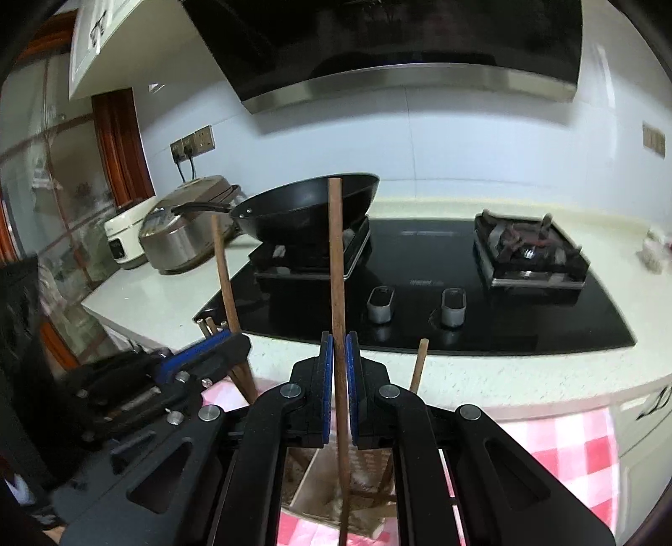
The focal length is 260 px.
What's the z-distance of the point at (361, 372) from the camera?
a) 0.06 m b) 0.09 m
b

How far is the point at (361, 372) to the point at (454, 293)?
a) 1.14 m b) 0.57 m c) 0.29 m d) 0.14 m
c

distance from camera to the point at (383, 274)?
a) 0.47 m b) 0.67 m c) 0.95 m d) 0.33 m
a

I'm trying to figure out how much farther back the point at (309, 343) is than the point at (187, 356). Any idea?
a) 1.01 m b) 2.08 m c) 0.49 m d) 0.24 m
d

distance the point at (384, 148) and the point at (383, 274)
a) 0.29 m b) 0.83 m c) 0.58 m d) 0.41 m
d

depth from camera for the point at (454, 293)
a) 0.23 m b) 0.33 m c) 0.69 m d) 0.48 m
b

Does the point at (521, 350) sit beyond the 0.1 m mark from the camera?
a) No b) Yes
b

